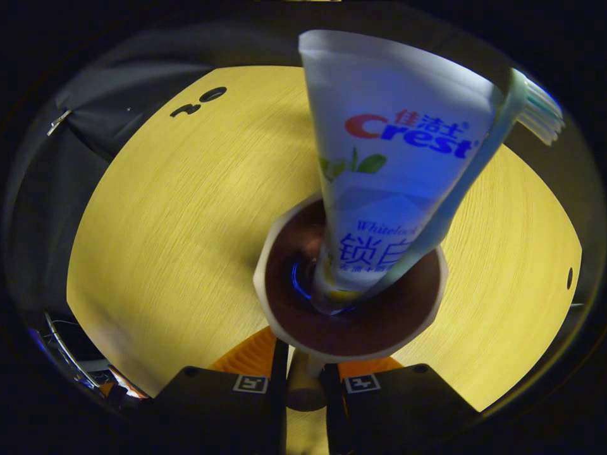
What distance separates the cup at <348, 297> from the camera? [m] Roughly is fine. about 0.09 m
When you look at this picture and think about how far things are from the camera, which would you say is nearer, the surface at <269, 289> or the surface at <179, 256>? the surface at <269, 289>
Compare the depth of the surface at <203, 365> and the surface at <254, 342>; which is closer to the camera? the surface at <254, 342>
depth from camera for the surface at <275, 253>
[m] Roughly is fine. about 0.08 m
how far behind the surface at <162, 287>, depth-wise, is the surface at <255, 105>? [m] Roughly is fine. about 0.06 m
